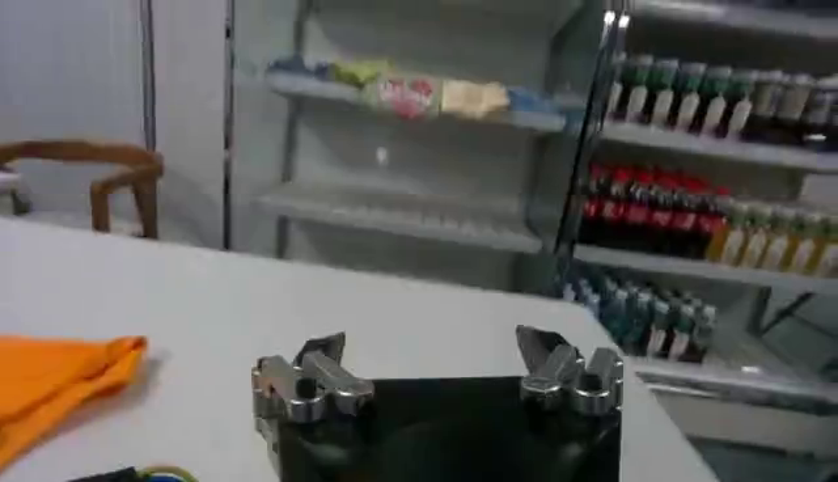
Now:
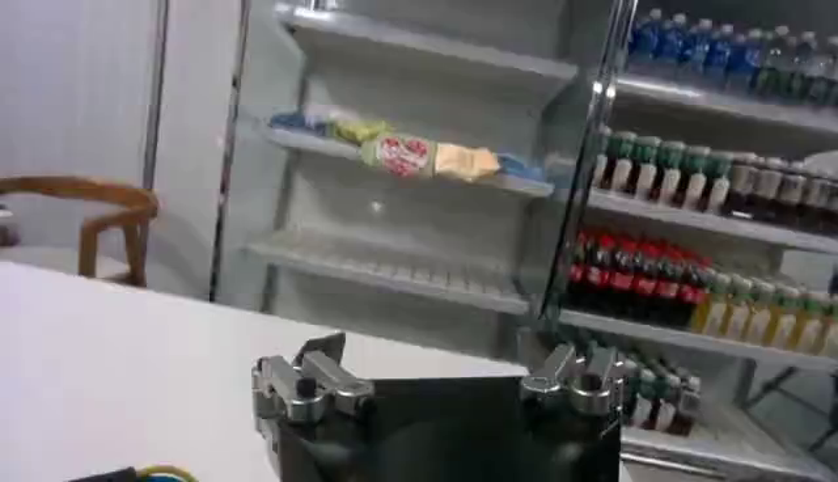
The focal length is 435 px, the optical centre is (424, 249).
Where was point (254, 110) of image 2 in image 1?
[251, 57]
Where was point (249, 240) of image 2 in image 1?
[258, 193]
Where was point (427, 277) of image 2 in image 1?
[438, 221]
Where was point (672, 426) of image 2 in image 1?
[685, 355]
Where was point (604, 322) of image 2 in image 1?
[618, 258]
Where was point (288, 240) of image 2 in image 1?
[297, 191]
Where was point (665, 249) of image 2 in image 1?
[682, 180]
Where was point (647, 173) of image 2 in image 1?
[664, 100]
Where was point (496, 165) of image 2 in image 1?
[506, 100]
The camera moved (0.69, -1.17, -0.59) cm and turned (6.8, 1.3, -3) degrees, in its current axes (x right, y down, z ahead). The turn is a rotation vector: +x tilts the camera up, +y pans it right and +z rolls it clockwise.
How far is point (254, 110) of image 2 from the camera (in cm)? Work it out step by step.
Same point in image 1: (251, 57)
Lens distortion: small
With the camera's turn undone = (251, 57) rotated by (-6.8, -1.3, 3) degrees = (256, 106)
Disparity in y = 106 - 110 = -4 px, too small to triangulate
Depth by eye ~ 125.0 cm
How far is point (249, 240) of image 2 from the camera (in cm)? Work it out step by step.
Same point in image 1: (258, 193)
Lens distortion: small
With the camera's turn undone = (258, 193) rotated by (-6.8, -1.3, 3) degrees = (250, 236)
Disparity in y = 236 - 240 = -4 px, too small to triangulate
Depth by eye ~ 140.7 cm
